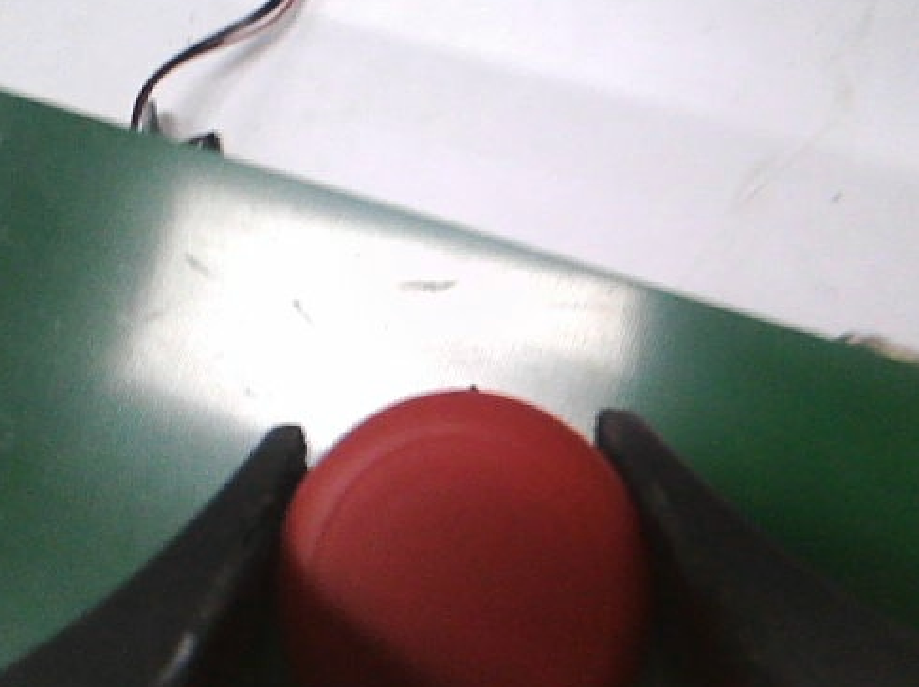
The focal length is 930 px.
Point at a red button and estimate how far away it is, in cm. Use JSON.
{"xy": [465, 570], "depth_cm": 8.3}
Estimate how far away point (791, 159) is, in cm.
29.5
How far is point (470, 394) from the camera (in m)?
0.095
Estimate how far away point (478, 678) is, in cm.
8.0
